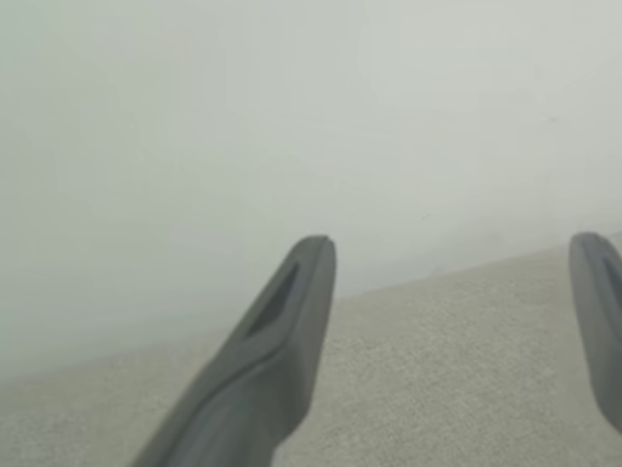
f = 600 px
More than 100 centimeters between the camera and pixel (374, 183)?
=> No.
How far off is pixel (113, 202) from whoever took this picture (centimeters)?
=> 49.7 centimeters.
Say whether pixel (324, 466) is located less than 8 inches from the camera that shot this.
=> No.
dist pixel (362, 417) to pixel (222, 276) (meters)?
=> 0.276 meters.
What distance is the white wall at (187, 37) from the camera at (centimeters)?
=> 46.8 centimeters.
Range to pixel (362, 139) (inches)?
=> 21.4 inches.
